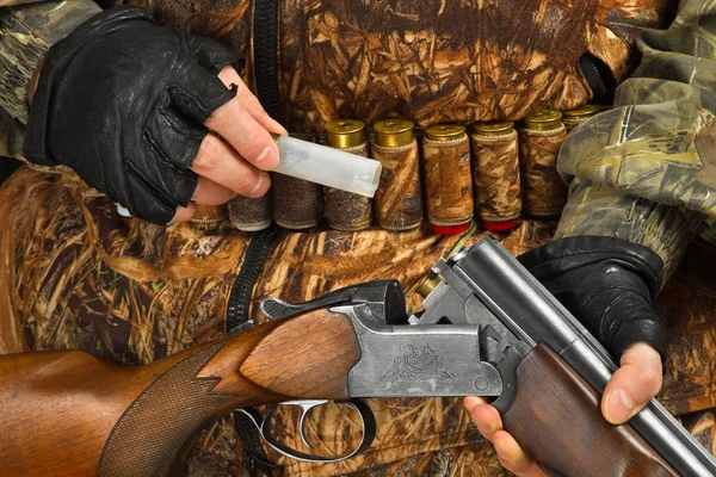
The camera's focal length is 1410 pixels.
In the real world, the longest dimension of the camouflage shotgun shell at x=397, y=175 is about 68 millimeters.
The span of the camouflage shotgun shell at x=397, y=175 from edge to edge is 24 millimeters.
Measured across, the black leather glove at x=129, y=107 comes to 98 millimeters.
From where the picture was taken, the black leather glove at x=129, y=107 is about 790 millimeters away.
